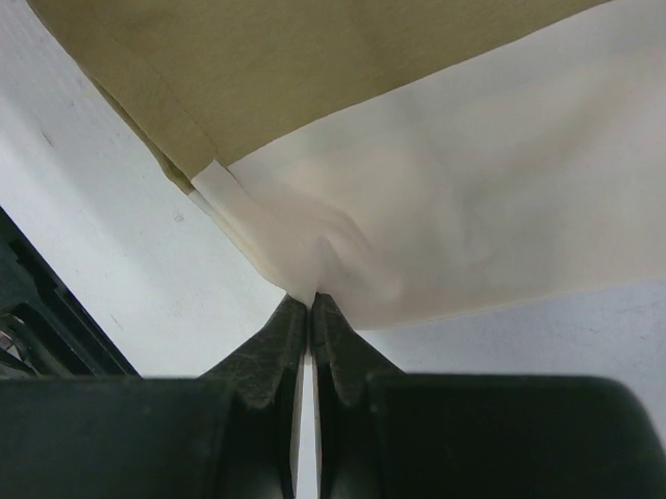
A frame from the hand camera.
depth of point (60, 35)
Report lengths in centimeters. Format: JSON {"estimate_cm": 13.3}
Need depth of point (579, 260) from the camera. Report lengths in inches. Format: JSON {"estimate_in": 5.1}
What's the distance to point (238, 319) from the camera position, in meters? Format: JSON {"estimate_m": 0.190}
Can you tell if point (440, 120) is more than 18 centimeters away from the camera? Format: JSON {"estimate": false}
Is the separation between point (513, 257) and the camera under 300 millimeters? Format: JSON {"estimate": true}
